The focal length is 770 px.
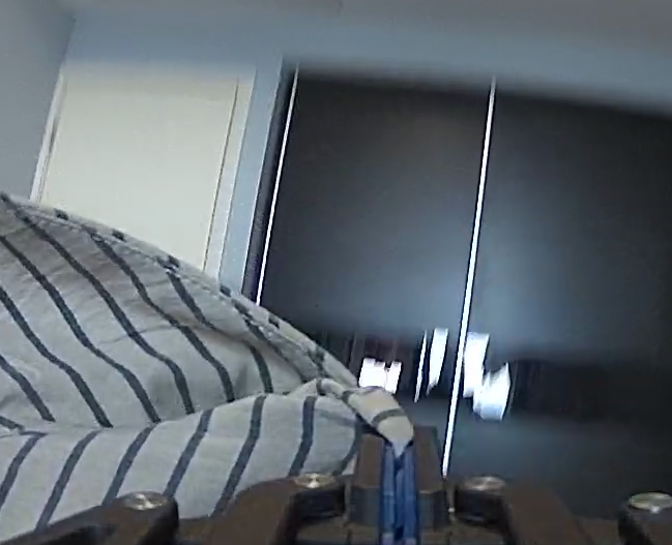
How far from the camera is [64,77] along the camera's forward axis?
3.02 metres

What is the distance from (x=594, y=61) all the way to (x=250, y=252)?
1.47 meters

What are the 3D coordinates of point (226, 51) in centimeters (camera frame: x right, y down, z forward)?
(-43.9, -86.3, 290.9)

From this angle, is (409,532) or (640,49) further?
(640,49)

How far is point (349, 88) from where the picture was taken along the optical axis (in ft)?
9.28

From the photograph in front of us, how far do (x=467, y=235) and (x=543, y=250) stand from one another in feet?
0.91

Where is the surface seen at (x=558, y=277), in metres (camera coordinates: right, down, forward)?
(0.785, 0.019, 2.642)

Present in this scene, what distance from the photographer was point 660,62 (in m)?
2.66

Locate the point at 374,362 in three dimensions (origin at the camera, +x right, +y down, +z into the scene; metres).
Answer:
(0.134, 0.319, 2.714)

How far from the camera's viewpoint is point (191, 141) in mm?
2878

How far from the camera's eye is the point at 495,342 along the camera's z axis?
2.65 metres

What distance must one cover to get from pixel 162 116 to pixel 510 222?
139.2 cm

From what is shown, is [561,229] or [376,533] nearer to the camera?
[376,533]

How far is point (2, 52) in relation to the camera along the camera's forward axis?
8.604 ft

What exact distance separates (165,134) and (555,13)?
152.2 cm

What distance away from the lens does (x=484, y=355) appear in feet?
8.71

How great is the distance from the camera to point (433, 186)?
2.74m

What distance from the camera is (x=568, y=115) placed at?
106.08 inches

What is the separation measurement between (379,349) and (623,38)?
1.43 meters

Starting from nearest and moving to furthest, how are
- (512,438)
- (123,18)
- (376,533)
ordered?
(376,533) → (512,438) → (123,18)

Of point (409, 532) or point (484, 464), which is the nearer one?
point (409, 532)

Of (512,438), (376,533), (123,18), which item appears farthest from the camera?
(123,18)

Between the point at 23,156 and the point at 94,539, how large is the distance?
9.987 feet
